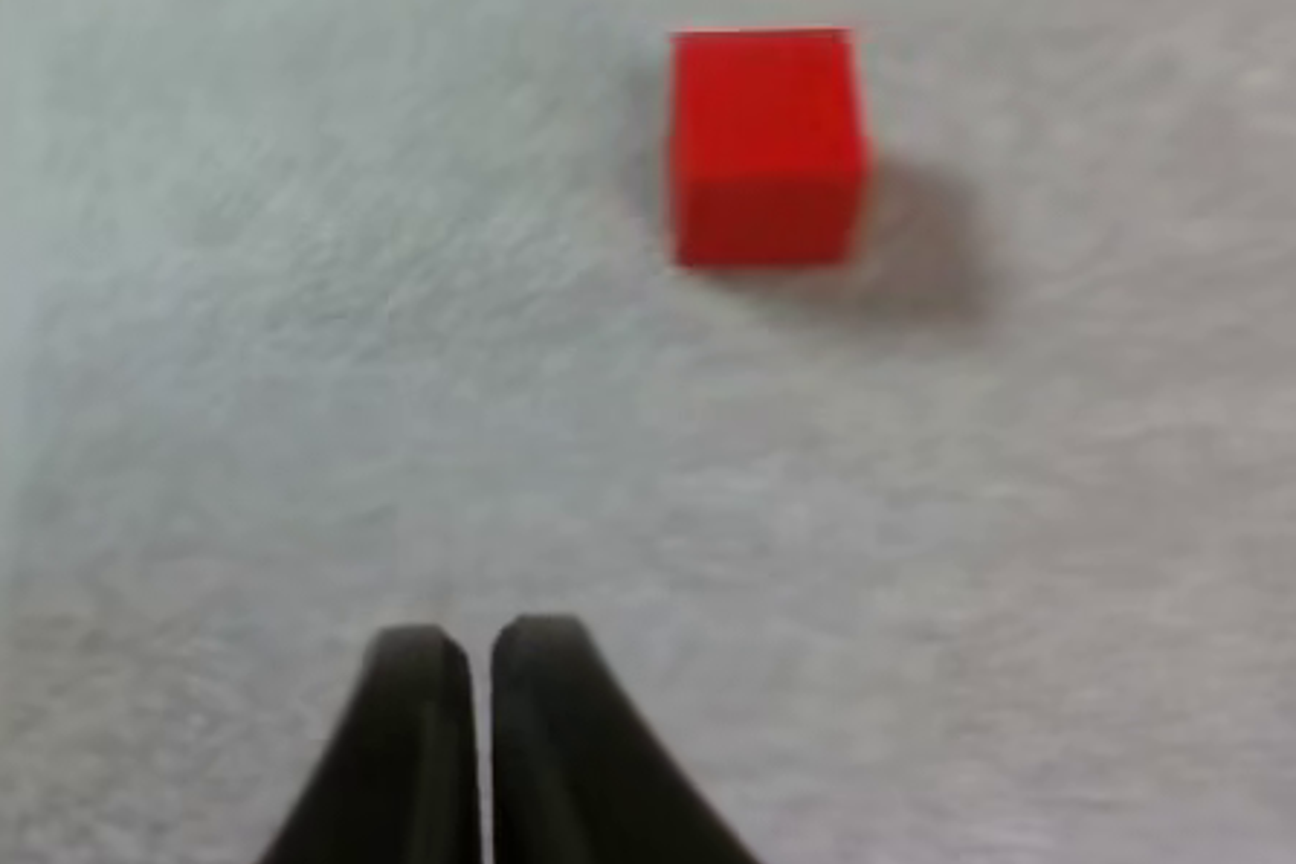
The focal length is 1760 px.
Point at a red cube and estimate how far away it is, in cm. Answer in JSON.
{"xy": [769, 155], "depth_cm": 36.0}
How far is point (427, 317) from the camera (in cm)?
38.4
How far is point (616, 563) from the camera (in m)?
0.350
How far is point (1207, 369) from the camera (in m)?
0.360
